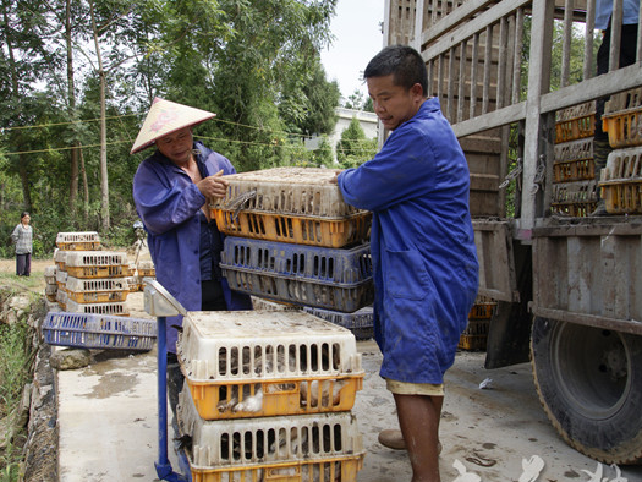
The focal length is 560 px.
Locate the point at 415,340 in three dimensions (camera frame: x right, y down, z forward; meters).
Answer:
(0.41, 0.43, 2.42)

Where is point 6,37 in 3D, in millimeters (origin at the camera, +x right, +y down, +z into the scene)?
(-11357, -7352, 19874)

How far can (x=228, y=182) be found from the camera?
3003 mm

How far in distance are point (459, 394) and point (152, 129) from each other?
118 inches

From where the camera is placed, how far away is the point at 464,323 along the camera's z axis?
2586mm

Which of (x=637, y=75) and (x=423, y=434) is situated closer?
(x=423, y=434)

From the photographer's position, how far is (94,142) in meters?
20.6

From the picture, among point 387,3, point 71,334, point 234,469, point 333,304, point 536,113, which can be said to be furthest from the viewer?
point 387,3

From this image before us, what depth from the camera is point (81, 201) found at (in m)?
23.4

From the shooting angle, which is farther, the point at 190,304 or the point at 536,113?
the point at 536,113

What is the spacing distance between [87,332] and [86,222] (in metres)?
16.6

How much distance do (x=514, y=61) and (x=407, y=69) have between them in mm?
1828

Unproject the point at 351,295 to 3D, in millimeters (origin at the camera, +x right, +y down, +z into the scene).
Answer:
(146, 263, 2686)

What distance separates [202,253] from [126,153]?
2128 centimetres

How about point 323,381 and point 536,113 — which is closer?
point 323,381

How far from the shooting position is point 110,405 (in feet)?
13.5

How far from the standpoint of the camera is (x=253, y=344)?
2.22 m

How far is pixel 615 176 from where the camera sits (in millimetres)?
3143

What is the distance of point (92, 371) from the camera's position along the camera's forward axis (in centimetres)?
506

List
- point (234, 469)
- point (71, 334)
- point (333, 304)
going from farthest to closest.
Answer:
point (71, 334) → point (333, 304) → point (234, 469)

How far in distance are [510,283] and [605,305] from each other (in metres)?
0.95

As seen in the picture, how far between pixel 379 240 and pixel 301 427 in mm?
921

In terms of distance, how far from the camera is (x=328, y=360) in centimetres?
232
